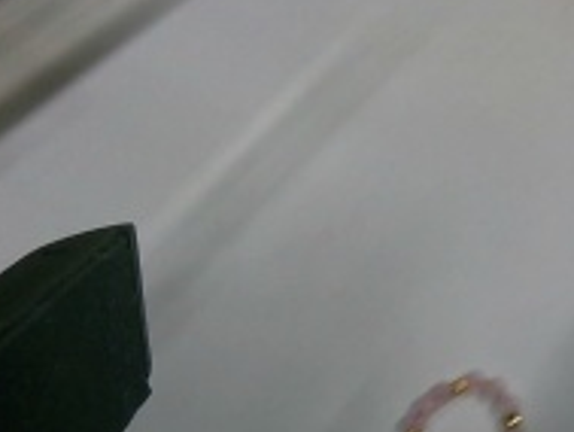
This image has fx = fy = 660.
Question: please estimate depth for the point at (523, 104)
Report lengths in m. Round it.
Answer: ~0.18 meters

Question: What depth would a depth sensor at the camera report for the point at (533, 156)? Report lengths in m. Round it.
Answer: ~0.17 meters

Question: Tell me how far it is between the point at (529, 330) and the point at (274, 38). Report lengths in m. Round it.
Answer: ~0.11 meters

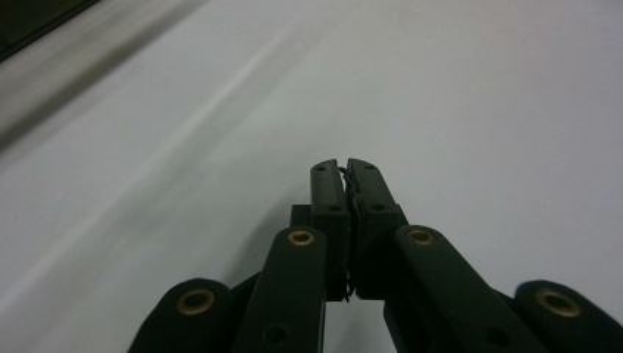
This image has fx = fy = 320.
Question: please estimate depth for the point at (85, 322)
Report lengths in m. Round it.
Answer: ~0.10 meters

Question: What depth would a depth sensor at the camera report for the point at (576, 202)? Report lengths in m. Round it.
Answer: ~0.14 meters

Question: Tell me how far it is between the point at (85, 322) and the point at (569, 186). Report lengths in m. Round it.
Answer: ~0.20 meters

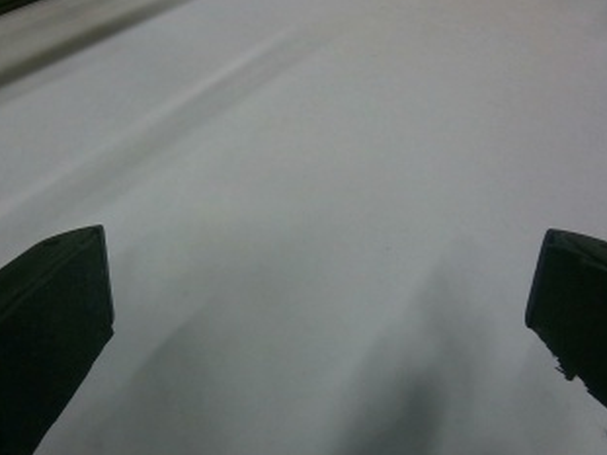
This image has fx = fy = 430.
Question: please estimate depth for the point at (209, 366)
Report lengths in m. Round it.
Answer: ~0.11 meters

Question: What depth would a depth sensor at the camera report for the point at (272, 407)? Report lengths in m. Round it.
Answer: ~0.11 meters

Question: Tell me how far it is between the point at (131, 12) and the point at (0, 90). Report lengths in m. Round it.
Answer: ~0.07 meters

